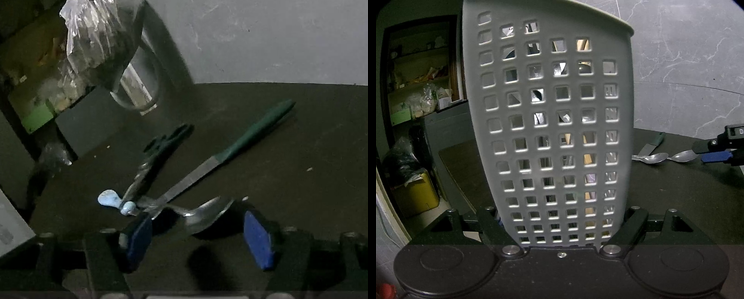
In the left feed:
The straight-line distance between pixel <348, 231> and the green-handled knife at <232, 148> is 15.6 centimeters.
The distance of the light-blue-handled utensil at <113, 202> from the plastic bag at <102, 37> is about 45.8 centimeters.
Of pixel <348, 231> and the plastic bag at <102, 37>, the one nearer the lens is pixel <348, 231>.
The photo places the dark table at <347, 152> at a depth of 17.6 centimeters.
